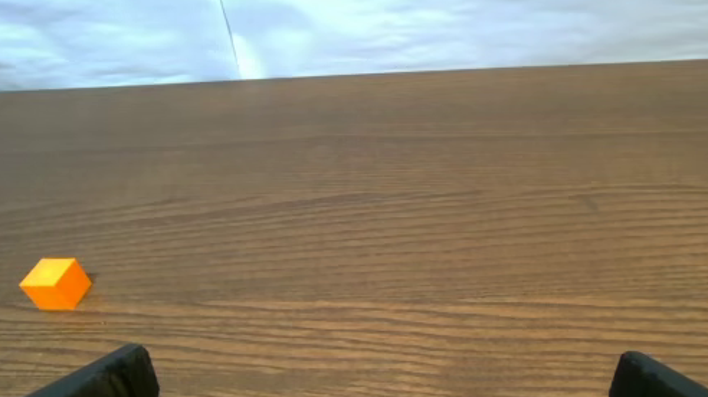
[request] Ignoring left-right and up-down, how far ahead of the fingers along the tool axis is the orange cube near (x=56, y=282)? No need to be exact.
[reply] 19 cm.
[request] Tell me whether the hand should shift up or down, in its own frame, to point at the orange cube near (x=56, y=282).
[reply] Down.
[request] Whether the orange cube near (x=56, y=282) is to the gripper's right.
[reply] Nope.
